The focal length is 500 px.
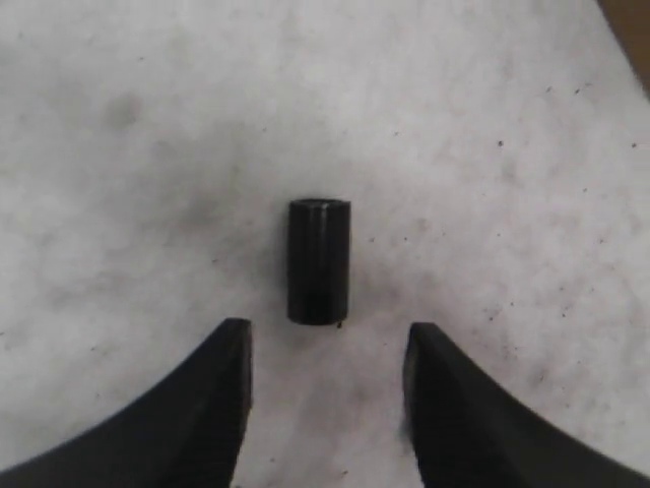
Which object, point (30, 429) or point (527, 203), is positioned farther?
point (527, 203)

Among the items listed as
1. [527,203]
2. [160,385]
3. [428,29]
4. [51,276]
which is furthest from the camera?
[527,203]

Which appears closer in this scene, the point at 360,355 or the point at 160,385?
the point at 160,385

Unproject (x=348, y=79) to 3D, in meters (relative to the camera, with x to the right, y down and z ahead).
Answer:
(0.007, -0.043, 0.151)

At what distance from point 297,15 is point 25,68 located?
2.77 inches

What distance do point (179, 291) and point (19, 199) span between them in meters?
0.04

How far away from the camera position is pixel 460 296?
177 mm

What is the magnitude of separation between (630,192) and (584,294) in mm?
46

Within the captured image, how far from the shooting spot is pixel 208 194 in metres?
0.14

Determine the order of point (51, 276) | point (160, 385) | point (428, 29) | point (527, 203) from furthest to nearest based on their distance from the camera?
point (527, 203) > point (428, 29) > point (51, 276) > point (160, 385)

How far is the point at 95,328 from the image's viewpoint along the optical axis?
13.0 cm

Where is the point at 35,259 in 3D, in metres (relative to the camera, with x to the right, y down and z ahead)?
(-0.071, 0.009, 0.123)

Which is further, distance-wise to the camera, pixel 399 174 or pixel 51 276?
pixel 399 174

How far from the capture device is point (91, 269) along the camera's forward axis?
12.8 cm

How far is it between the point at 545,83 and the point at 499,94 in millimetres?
22

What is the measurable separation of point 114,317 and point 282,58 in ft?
0.28

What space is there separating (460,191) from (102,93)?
11.4cm

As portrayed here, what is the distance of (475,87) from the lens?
170 mm

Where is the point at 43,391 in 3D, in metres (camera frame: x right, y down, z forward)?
(-0.071, 0.043, 0.127)

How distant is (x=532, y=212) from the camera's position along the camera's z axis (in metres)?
0.19

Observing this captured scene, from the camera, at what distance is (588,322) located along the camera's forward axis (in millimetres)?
205

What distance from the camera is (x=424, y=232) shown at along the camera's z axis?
0.552 ft

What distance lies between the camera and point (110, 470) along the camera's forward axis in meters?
0.06
